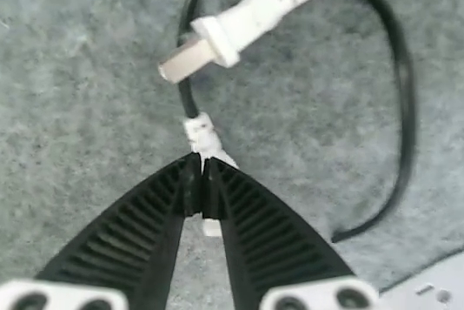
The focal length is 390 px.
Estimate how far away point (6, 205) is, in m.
0.14
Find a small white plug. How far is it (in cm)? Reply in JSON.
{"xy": [224, 33], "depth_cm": 10.9}
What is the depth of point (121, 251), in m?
0.09
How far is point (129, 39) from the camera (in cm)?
12.4
